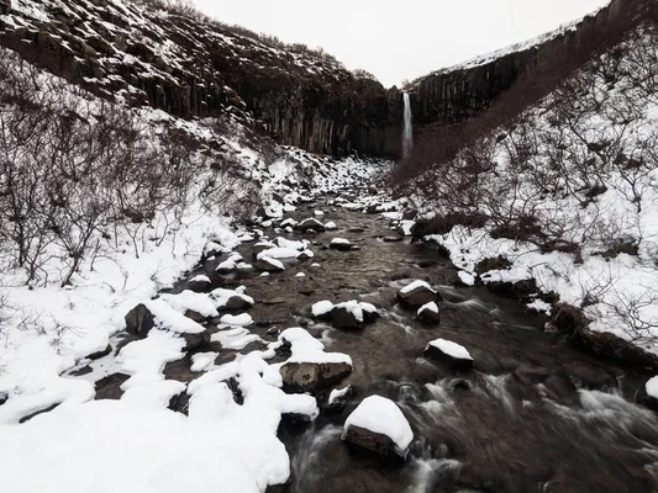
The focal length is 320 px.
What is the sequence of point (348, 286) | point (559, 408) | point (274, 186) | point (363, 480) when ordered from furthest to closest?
point (274, 186), point (348, 286), point (559, 408), point (363, 480)

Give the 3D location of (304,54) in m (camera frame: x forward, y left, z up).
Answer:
(39.48, 3.01, 23.49)

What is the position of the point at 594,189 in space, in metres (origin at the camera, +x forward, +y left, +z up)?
(8.62, -7.06, 1.53)

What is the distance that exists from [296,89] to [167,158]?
2275 centimetres

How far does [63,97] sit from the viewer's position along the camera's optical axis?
37.9ft

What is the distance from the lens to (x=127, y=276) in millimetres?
7089

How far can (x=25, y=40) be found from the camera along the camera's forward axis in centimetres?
1349

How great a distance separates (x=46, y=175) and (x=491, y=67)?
36054 millimetres

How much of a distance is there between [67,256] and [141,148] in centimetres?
637

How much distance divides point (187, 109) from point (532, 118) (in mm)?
19613

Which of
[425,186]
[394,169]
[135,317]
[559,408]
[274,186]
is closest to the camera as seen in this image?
[559,408]

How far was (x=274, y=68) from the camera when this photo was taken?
3189cm

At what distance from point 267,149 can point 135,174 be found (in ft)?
48.2

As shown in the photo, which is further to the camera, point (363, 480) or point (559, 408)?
point (559, 408)

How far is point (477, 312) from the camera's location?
281 inches

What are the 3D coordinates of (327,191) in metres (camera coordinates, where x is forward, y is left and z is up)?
(26.30, 0.09, 4.48)

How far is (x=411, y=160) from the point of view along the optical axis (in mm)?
19746

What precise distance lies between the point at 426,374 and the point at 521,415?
133cm

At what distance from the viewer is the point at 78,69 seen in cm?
1480

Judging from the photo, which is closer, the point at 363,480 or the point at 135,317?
the point at 363,480

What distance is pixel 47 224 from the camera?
5.93 m

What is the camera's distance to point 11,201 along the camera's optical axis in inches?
226

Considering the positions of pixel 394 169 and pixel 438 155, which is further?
pixel 394 169
